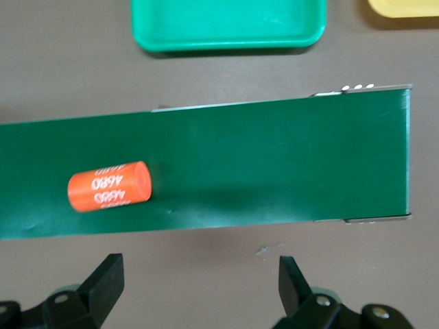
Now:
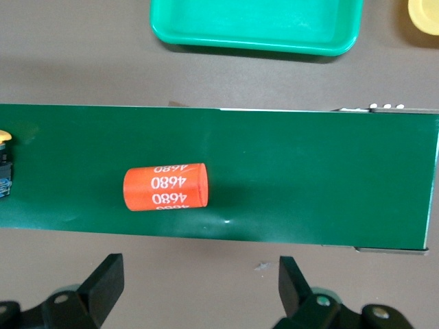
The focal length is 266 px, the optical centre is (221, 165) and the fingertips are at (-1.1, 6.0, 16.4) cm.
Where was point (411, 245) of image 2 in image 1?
[395, 212]
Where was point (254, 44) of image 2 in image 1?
[230, 44]
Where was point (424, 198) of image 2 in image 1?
[401, 168]
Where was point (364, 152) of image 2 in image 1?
[341, 131]
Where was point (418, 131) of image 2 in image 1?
[388, 106]
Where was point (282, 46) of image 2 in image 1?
[256, 43]
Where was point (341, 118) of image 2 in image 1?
[316, 102]
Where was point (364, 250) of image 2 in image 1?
[353, 221]
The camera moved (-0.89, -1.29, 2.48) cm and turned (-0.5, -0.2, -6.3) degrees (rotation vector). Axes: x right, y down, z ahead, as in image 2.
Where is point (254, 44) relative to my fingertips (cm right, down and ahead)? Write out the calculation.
In image 1: (230, 44)
Lens distortion: small, but there's too little parallax to triangulate reliably
Depth by eye: about 32.1 cm
Right of the camera = (x - centre x) * depth / focal length = (254 - 221) * 32.1 / 266 = 4.0 cm
Down from the camera = (y - centre y) * depth / focal length = (44 - 165) * 32.1 / 266 = -14.6 cm
From the fingertips = (right, down, depth) - fingertips = (4.0, -14.6, 32.1) - (-1.1, 6.0, 16.4) = (5.1, -20.6, 15.7) cm
Would the fingertips close on that exact spot? no
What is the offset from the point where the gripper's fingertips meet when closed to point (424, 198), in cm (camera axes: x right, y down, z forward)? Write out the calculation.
In image 1: (401, 168)
Lens distortion: small
With the camera's turn undone = (401, 168) rotated by (0.5, 0.2, 6.3) degrees = (401, 186)
Disparity in x = 401 - 424 = -23 px
Pixels from centre = 401 - 221 = 180 px
Depth = (focal length * move right - pixels from centre * move ahead) / disparity = (266 * (-0.89) - 180 * 2.48) / (-23) = (-236.74 - 446.4) / (-23) = -683.14 / (-23) = 29.7 cm
Right of the camera: about 22.9 cm
Down from the camera: about 3.7 cm
From the fingertips = (right, down, depth) - fingertips = (22.9, 3.7, 29.7) - (-1.1, 6.0, 16.4) = (24.0, -2.3, 13.3) cm
Would the fingertips close on that exact spot? no
